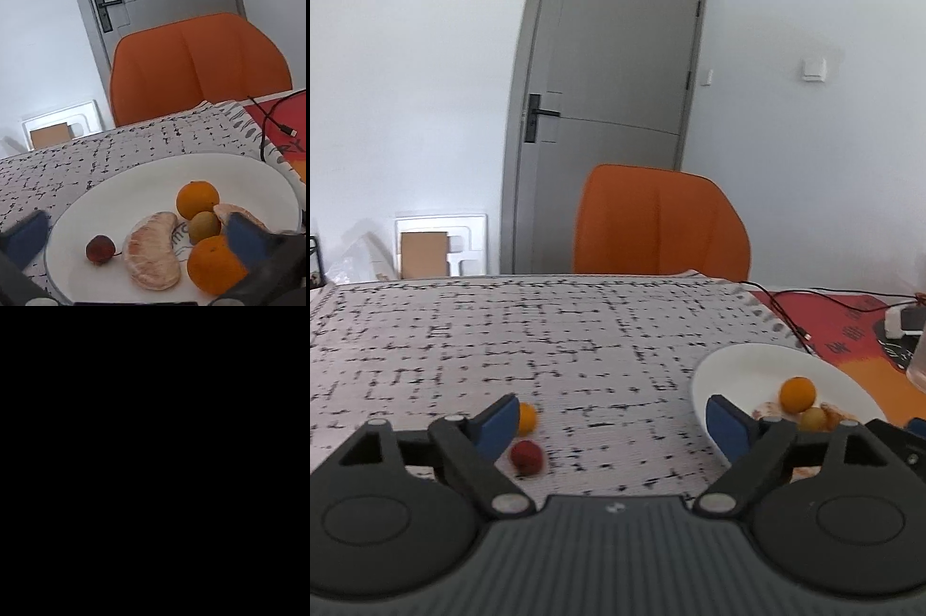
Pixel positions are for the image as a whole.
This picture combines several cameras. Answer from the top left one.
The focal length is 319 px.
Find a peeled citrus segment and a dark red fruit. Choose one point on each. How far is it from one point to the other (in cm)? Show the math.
Peeled citrus segment: at (154, 258), depth ≈ 22.9 cm
Dark red fruit: at (100, 249), depth ≈ 24.9 cm
Offset in the image plane ≈ 4.4 cm
Depth offset = 24.9 - 22.9 = 2.0 cm
Straight-line distance = sqrt(offset in the image plane^2 + depth offset^2) = sqrt(4.4^2 + 2.0^2) = 4.8 cm
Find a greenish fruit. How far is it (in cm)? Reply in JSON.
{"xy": [206, 226], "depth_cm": 23.9}
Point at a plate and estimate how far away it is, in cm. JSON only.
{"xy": [263, 173], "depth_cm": 26.3}
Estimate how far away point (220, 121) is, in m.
0.476
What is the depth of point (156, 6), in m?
1.622
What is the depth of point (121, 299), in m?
0.212
